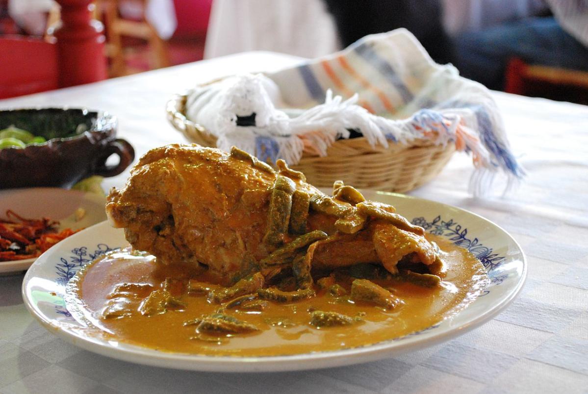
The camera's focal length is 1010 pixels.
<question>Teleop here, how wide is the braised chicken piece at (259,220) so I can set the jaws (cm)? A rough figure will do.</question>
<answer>Just about 8 centimeters.</answer>
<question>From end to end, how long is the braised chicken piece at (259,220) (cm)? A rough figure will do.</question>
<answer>I make the braised chicken piece at (259,220) about 19 centimeters.</answer>
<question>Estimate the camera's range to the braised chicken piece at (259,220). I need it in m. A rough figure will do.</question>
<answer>Approximately 0.58 meters.</answer>
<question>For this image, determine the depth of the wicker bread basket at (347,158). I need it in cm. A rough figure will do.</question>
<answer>The camera is 72 centimeters from the wicker bread basket at (347,158).</answer>
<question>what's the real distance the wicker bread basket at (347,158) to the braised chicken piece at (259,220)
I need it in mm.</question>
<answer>roughly 154 millimeters</answer>
